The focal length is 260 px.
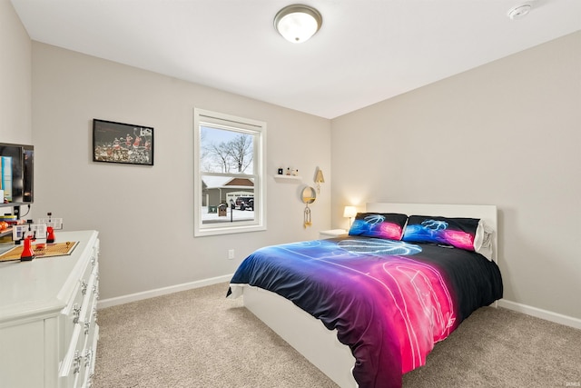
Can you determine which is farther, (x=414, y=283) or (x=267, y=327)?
(x=267, y=327)

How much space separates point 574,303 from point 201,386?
10.1 feet

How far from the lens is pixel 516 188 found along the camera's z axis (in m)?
2.54

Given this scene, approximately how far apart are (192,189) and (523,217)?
11.5ft

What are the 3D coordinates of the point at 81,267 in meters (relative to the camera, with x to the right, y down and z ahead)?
(-0.92, 0.32, 1.14)

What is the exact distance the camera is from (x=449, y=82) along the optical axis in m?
3.02

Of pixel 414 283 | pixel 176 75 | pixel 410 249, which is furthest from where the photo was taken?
pixel 176 75

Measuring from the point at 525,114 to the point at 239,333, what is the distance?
3.33 metres

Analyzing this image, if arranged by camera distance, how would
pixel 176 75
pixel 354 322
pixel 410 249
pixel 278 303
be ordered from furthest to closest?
pixel 176 75 → pixel 410 249 → pixel 278 303 → pixel 354 322

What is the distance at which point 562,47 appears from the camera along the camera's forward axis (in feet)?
7.53

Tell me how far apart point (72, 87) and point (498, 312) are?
465cm

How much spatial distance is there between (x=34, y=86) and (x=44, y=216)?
1.16 metres

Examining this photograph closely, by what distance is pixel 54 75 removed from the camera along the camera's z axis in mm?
2379

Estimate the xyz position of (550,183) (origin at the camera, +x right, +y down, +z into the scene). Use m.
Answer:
(2.37, -0.10, 2.35)

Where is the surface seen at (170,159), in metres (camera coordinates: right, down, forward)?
(-1.39, -0.40, 2.99)

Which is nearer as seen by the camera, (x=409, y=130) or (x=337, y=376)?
(x=337, y=376)

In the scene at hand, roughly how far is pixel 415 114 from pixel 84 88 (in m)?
3.73

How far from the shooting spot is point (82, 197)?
2500 mm

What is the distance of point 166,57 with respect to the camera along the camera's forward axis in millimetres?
2584

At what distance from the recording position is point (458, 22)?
2074mm

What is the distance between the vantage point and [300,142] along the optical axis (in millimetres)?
4188

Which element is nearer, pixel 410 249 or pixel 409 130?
pixel 410 249

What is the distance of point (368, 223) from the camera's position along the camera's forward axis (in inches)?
129
